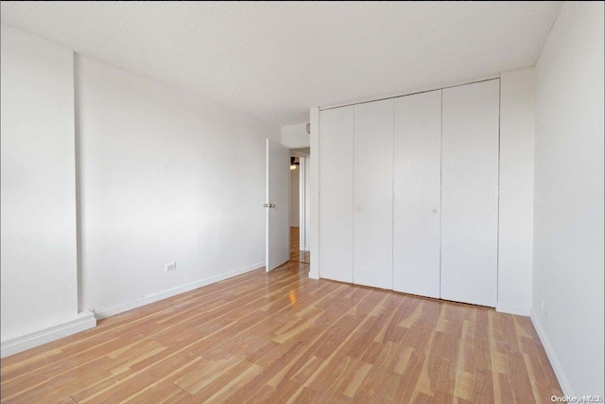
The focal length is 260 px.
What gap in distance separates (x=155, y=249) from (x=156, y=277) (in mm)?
308

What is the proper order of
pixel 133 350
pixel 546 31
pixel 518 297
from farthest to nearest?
pixel 518 297
pixel 133 350
pixel 546 31

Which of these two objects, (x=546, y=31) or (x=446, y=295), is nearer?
(x=546, y=31)

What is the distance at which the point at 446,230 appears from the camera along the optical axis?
9.30 feet

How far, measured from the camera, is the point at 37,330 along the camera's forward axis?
1.07 m

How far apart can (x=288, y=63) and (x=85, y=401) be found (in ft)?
8.87

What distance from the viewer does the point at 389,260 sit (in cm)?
316

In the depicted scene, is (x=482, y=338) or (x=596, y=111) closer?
(x=596, y=111)

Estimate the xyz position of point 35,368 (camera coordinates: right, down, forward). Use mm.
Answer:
(-1240, 773, 1224)

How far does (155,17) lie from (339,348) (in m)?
2.36

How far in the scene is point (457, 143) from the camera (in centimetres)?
277

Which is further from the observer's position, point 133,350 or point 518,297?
point 518,297

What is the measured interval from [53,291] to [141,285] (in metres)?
1.30

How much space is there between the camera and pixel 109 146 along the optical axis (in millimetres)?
2426

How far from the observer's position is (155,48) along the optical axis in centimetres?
211

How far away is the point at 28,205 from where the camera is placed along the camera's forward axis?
3.47 ft

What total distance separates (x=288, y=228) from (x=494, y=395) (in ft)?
11.3

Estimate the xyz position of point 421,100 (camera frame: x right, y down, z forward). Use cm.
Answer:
(133, -113, 296)

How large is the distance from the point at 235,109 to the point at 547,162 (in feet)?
11.2

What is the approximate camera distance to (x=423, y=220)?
9.71 feet

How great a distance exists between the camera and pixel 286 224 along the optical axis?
452cm

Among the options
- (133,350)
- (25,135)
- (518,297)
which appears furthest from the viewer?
(518,297)

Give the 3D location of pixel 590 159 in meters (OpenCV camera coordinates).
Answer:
(1.23, -0.18, 1.12)
